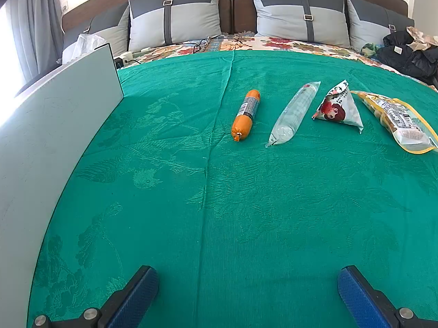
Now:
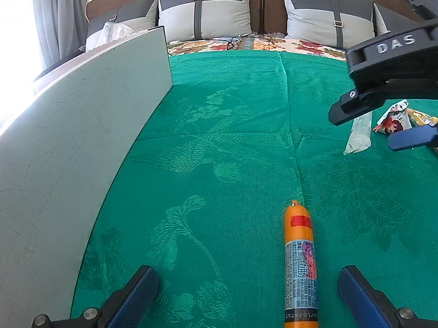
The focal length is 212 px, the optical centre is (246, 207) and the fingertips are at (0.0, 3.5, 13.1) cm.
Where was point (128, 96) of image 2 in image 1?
[72, 117]
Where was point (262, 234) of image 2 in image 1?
[161, 235]
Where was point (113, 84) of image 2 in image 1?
[56, 110]
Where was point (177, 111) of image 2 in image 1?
[119, 124]
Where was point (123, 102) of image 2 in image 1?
[67, 123]
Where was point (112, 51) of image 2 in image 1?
[52, 81]
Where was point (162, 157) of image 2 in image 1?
[97, 170]
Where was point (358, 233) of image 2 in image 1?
[261, 231]
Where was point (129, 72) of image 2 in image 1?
[72, 95]
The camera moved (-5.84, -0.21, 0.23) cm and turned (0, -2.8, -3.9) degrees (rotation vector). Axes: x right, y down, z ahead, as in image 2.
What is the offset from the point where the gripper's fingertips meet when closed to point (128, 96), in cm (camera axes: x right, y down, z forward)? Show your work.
Match in image 1: (72, 117)
Lens distortion: too large to triangulate
Depth ≈ 15.8 cm
Right of the camera ≈ -11.3 cm
Down from the camera ≈ -10.6 cm
From the fingertips = (right, down, depth) - fingertips = (-11.3, -10.6, 15.8) - (0.0, 3.5, 13.1) = (-11.3, -14.1, 2.7) cm
Between the fingers? no
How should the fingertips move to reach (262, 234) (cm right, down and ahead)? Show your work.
Match in image 1: (161, 235)
Lens distortion: small
Corrected for the turn = (161, 235) rotated by (0, 2.8, 3.9) degrees = (171, 229)
Disparity in x = 171 - 262 = -91 px
Pixels from centre = 171 - 246 = -75 px
Depth = (focal length * move right - pixels from centre * move ahead) / disparity = (212 * (-5.84) - (-75) * 0.23) / (-91) = (-1238.08 - (-17.25)) / (-91) = -1220.83 / (-91) = 13.4 cm
Right of the camera = (x - centre x) * depth / focal length = (262 - 246) * 13.4 / 212 = 1.0 cm
Down from the camera = (y - centre y) * depth / focal length = (234 - 207) * 13.4 / 212 = 1.7 cm
From the fingertips = (right, down, depth) - fingertips = (1.0, 1.7, 13.4) - (0.0, 3.5, 13.1) = (1.0, -1.8, 0.3) cm
Between the fingers? maybe
